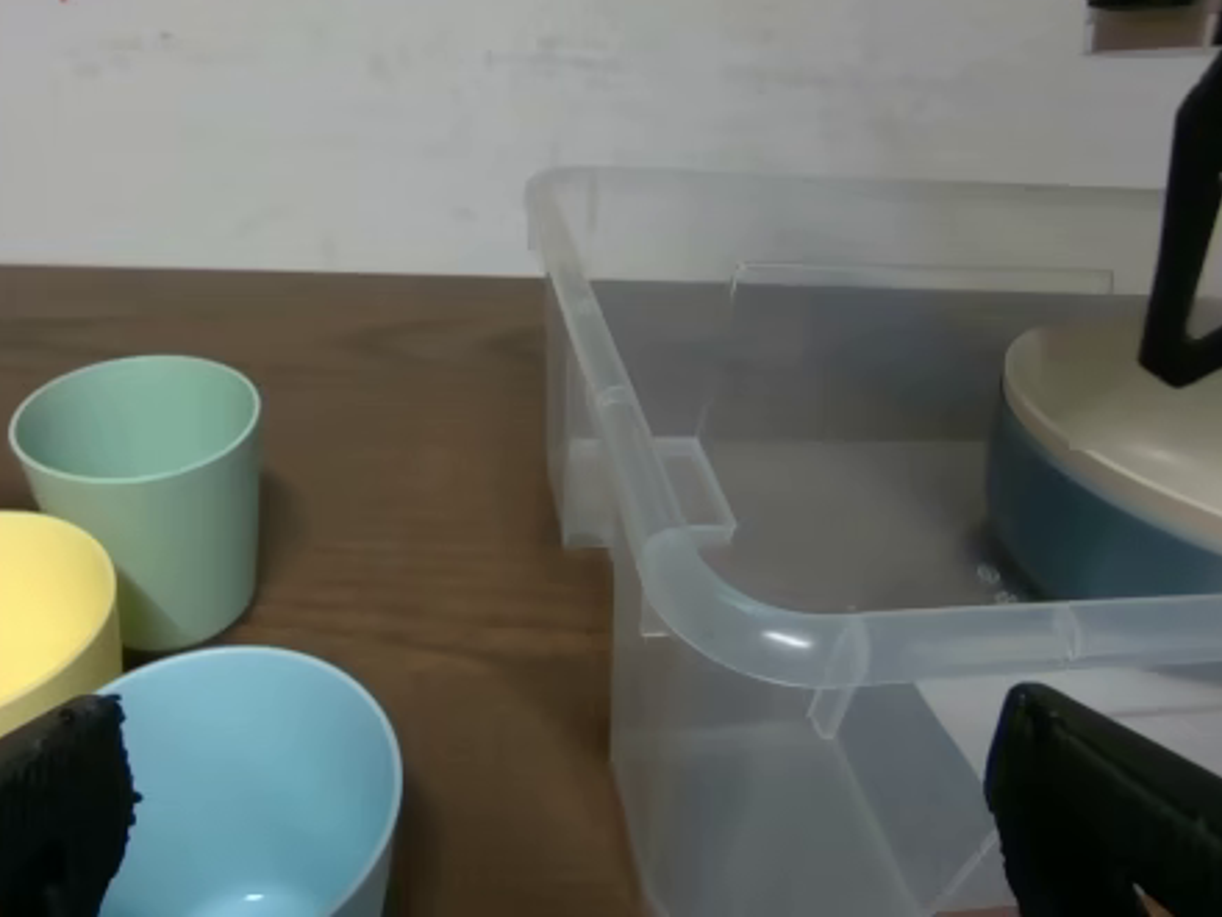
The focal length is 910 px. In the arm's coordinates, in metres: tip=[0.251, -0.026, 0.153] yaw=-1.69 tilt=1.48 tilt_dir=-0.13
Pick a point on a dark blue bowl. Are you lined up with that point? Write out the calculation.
Dark blue bowl: at (1115, 518)
Going straight down, the gripper lands: below the image
Offset right in the image ≈ 0.211 m
Offset up in the image ≈ 0.184 m
Image right, in the arm's axes = (cos(yaw), sin(yaw)) = (cos(-1.69), sin(-1.69)) = (-0.119, -0.993)
Image up, in the arm's axes = (-sin(yaw), cos(yaw)) = (0.993, -0.119)
Move = offset right × image right + offset up × image up = 0.211 × (-0.119, -0.993) + 0.184 × (0.993, -0.119) = (0.158, -0.231) m
Target = tip + move = (0.251, -0.026) + (0.158, -0.231) = (0.409, -0.257) m
Distance to move = √(0.158² + (-0.231)²) = 0.280 m
Lined up (within 0.02 m)? 0.280 ≥ 0.02, so no
